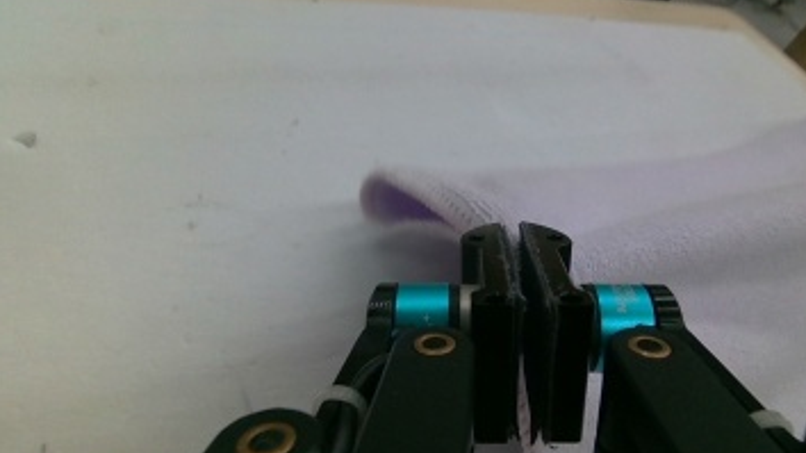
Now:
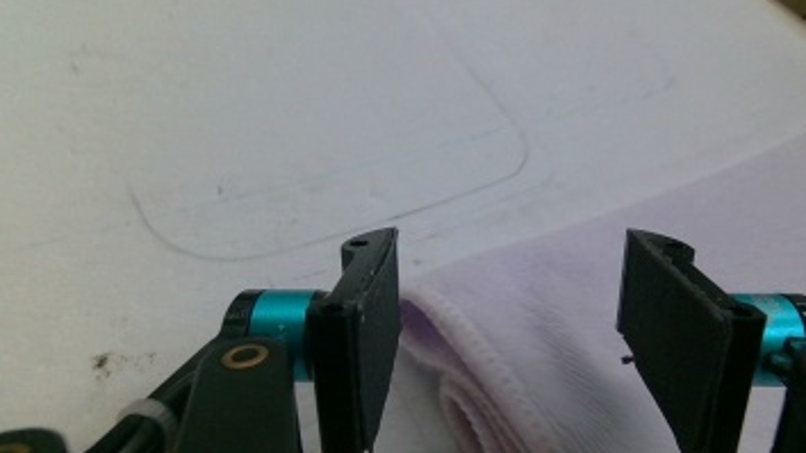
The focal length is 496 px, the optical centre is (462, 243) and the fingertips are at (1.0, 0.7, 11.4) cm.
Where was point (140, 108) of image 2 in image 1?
[253, 277]
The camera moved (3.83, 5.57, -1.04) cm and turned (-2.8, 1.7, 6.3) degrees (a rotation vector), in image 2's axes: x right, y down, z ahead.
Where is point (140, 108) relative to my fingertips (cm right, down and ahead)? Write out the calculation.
Match in image 1: (253, 277)
Lens distortion: small
With the camera's turn undone = (253, 277) rotated by (2.8, -1.7, -6.3) degrees = (240, 277)
Parallax in y = 277 − 108 = 169 px
Pixels from centre = 277 − 243 = 34 px
Depth = (focal length × move down − pixels from centre × move ahead) / parallax = (496 × 5.57 − 34 × (-1.04)) / 169 = (2762.72 − (-35.36)) / 169 = 2798.08 / 169 = 16.6 cm
Right of the camera = (x − centre x) × depth / focal length = (140 − 462) × 16.6 / 496 = -10.8 cm
Down from the camera = (y − centre y) × depth / focal length = (108 − 243) × 16.6 / 496 = -4.5 cm
From the fingertips = (right, down, depth) − fingertips = (-10.8, -4.5, 16.6) − (1.0, 0.7, 11.4) = (-11.8, -5.2, 5.2) cm
Would closing now pinch that exact spot? no
